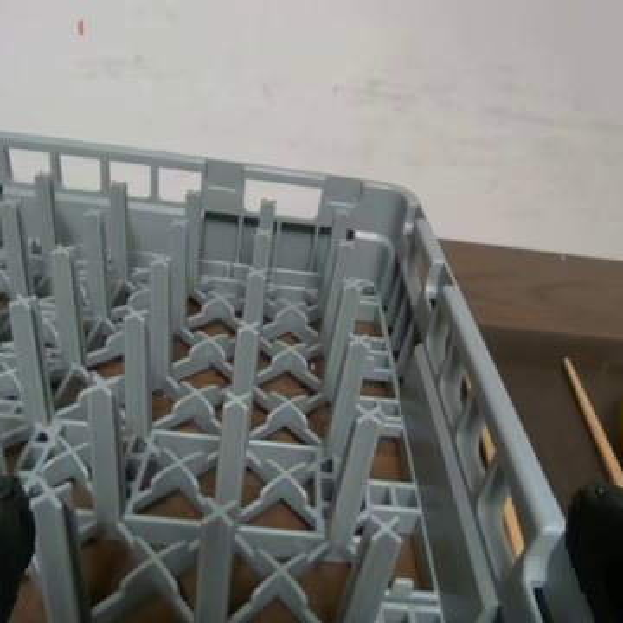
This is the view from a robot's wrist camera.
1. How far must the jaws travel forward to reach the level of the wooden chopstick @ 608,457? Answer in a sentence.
In the gripper's forward direction, the gap from the tips to the wooden chopstick @ 608,457 measures 20.0 centimeters.
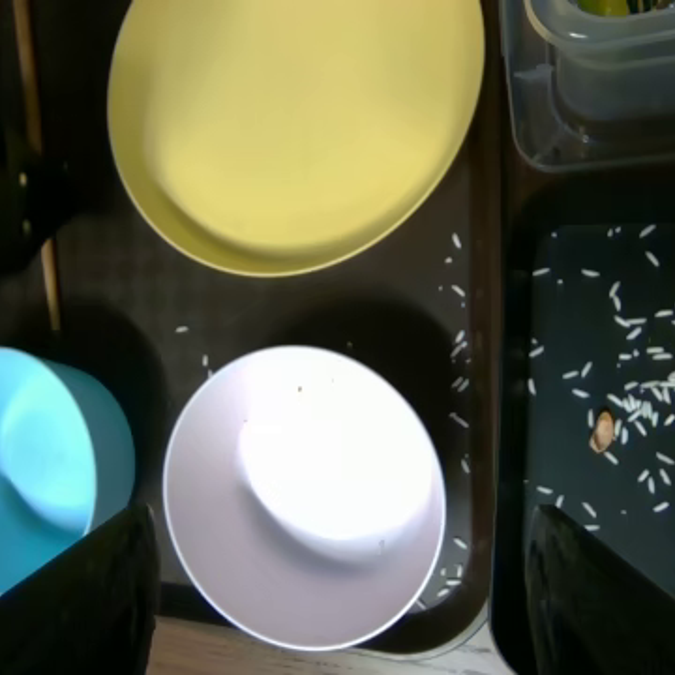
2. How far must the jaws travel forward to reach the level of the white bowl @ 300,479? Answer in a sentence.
In the gripper's forward direction, the gap from the tips to the white bowl @ 300,479 measures 15.9 centimeters.
